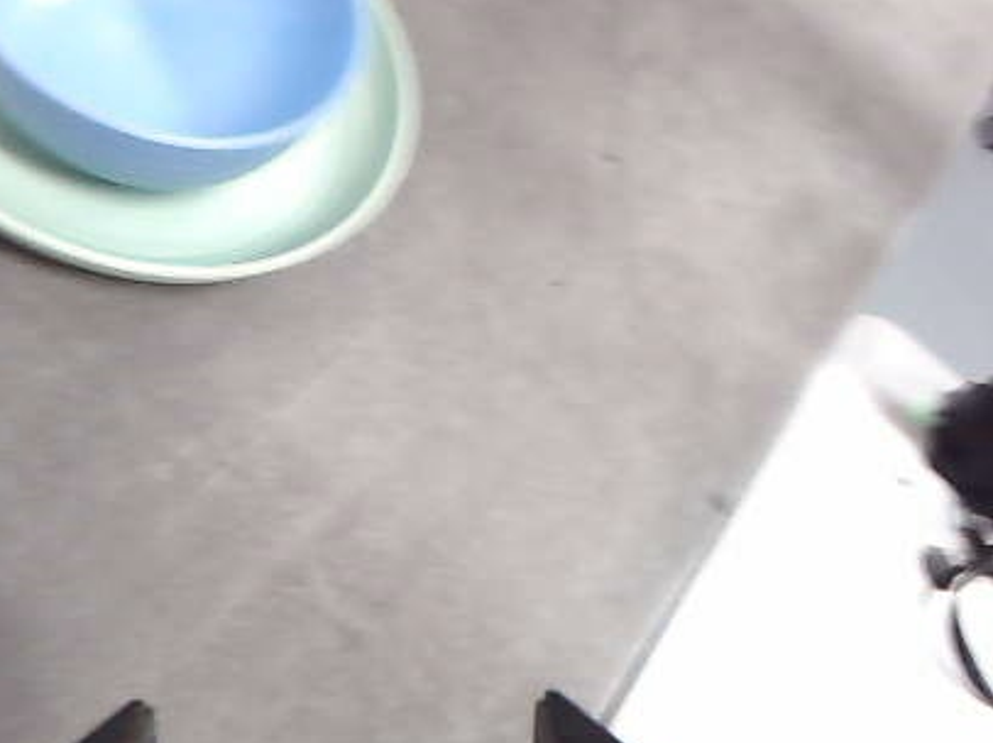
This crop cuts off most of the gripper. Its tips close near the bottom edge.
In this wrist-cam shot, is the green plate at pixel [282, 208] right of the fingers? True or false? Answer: false
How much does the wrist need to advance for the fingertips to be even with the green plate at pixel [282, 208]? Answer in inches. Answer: Roughly 11.8 inches ahead of the tips.
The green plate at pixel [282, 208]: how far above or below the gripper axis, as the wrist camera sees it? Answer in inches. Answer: Approximately 0.7 inches up.
